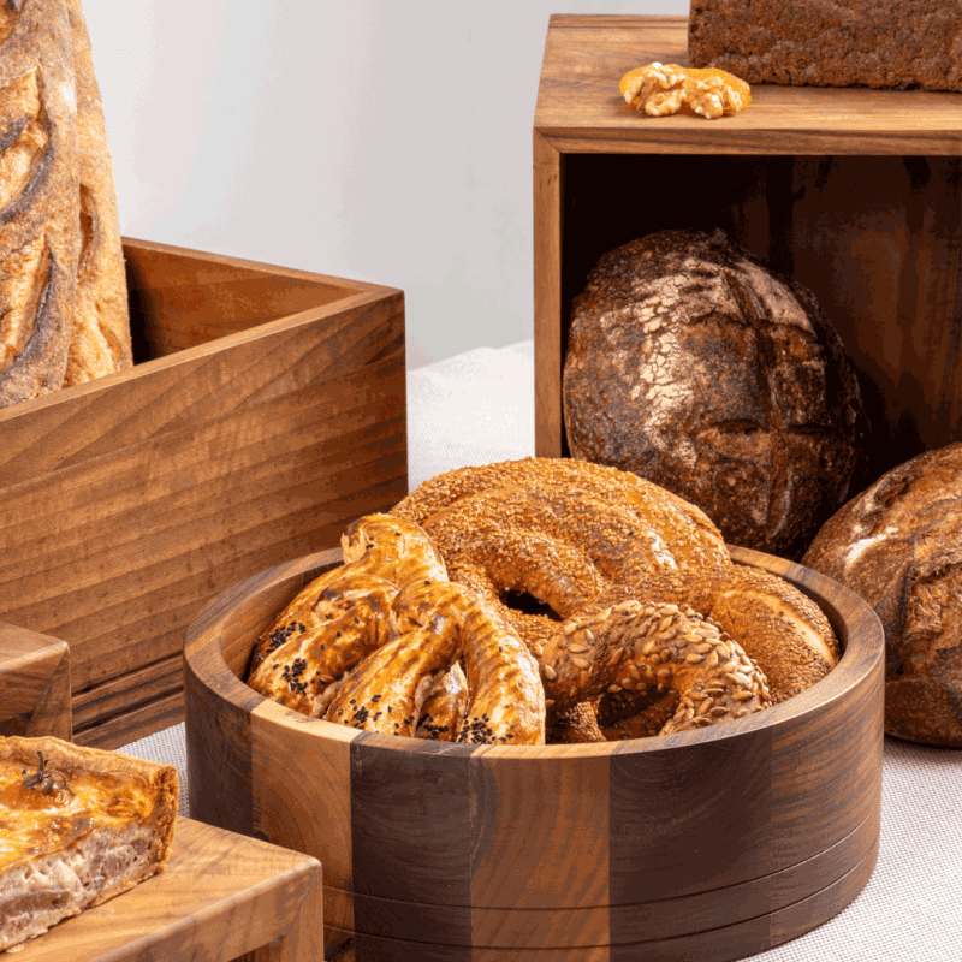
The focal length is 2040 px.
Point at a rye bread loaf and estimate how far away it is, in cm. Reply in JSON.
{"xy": [714, 386], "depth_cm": 94.7}
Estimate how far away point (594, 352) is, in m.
0.954
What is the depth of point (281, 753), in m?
0.715
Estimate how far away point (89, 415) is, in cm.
84.2
